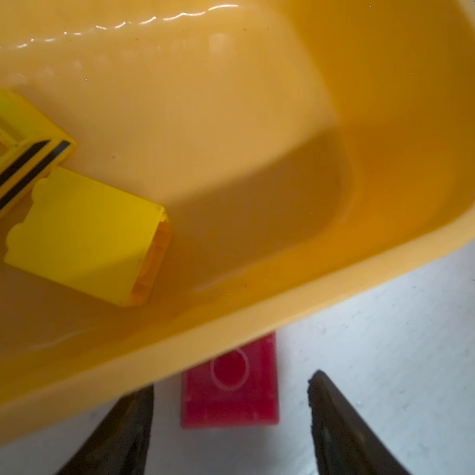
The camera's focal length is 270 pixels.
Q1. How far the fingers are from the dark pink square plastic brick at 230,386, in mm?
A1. 5 millimetres

